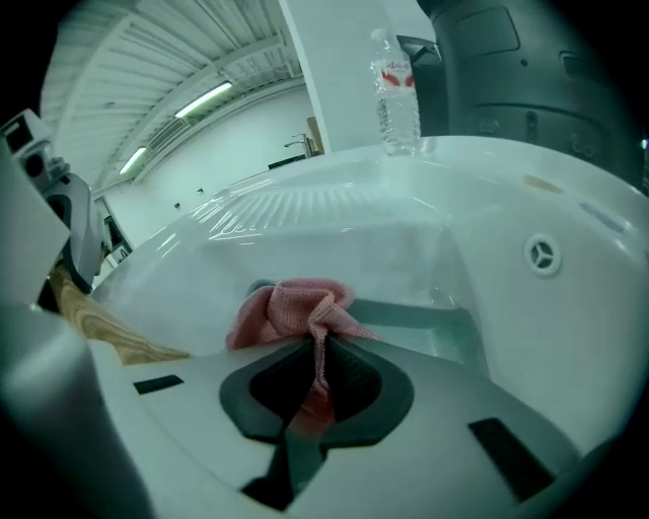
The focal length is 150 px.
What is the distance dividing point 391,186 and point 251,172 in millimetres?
3709

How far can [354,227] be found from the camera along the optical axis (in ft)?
0.489

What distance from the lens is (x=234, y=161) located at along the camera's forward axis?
2.837 m

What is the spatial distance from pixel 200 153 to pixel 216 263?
14.769ft

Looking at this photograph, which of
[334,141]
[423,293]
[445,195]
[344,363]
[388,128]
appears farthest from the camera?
[334,141]

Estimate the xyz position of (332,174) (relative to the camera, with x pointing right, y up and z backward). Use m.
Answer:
(0.016, 0.161, -0.278)

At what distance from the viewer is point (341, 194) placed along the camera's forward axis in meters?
0.239

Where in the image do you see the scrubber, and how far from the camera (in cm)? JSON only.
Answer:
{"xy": [294, 310], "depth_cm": 10.6}

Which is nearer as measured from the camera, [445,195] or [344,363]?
[344,363]

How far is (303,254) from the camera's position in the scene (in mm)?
151

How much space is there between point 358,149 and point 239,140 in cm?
378.5

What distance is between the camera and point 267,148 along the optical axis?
273.8 cm

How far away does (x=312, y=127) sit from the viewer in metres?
1.145

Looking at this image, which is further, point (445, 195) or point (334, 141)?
point (334, 141)

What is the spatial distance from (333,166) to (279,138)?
339.7 centimetres

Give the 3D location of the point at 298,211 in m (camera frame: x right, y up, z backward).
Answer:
(-0.033, 0.060, -0.196)

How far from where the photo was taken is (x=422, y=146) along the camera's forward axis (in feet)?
0.663

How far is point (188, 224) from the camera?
182 millimetres
